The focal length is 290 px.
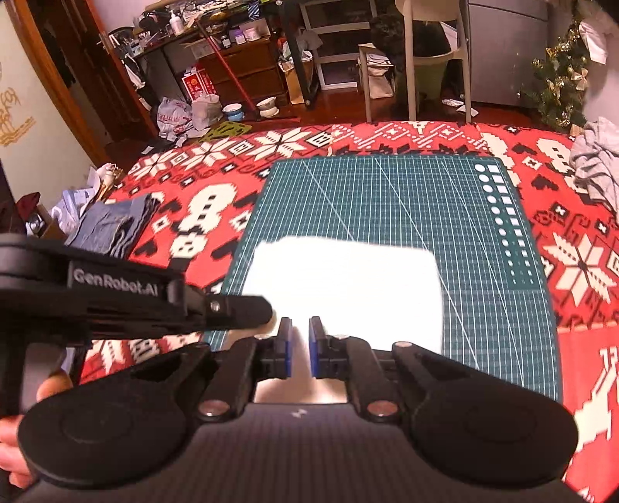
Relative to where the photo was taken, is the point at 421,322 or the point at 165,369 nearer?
the point at 165,369

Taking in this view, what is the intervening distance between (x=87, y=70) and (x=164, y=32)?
102.4 centimetres

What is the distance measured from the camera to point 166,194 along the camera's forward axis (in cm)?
39.8

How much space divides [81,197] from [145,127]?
3.198 ft

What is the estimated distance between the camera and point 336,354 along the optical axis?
9.6 cm

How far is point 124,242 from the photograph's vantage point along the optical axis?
1.075 feet

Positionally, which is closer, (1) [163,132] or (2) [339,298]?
(2) [339,298]

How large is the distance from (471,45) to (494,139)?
1.30 meters

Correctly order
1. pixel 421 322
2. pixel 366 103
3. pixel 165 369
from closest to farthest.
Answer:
1. pixel 165 369
2. pixel 421 322
3. pixel 366 103

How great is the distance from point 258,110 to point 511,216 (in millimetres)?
1717

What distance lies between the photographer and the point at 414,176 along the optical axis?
0.966 ft

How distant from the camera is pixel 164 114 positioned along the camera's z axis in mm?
1775

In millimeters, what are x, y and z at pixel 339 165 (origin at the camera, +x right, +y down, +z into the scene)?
(50, -108, 335)

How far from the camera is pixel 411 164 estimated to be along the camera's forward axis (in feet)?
1.01

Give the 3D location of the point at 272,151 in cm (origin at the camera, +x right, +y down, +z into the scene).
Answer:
(-3.8, -14.9, 39.7)

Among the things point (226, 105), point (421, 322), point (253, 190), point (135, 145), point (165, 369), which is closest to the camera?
point (165, 369)

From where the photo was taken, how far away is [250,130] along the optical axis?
5.140 ft

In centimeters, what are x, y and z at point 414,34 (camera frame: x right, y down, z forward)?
(40.0, -76.1, 71.3)

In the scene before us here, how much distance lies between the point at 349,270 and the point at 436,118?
142.6 centimetres

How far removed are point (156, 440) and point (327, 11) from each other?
6.540 feet

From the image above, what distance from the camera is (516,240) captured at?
21.2 centimetres

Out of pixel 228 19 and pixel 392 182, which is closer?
pixel 392 182

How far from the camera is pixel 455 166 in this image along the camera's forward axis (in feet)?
0.95
